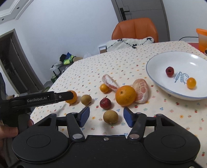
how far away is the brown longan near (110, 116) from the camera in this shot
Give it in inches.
6.5 in.
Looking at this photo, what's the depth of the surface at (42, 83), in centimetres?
240.2 cm.
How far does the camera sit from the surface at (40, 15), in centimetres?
131.4 cm.
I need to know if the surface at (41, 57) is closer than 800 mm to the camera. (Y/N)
N.
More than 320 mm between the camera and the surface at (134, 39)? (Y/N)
Y.
